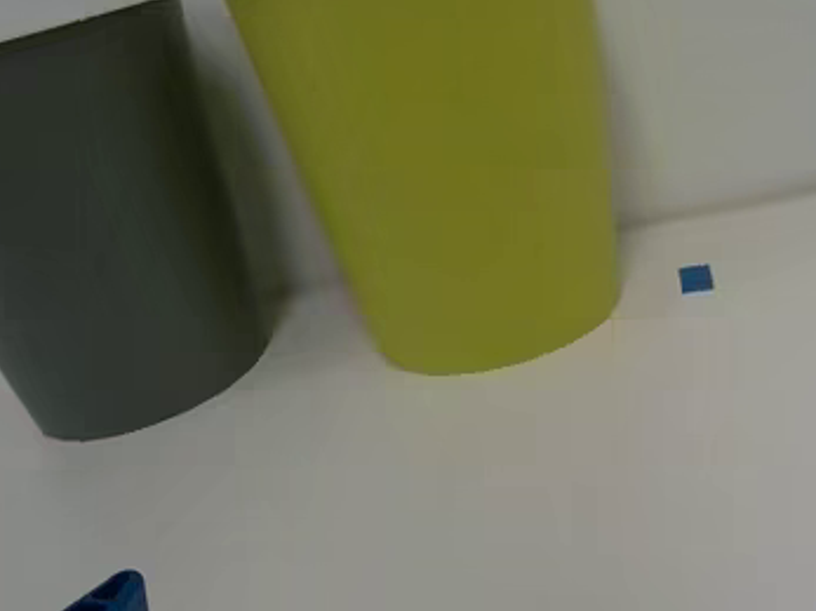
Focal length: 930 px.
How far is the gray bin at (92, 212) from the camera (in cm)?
51.2
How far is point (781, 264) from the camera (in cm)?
54.6
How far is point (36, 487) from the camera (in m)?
0.511
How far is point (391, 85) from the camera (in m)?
0.426
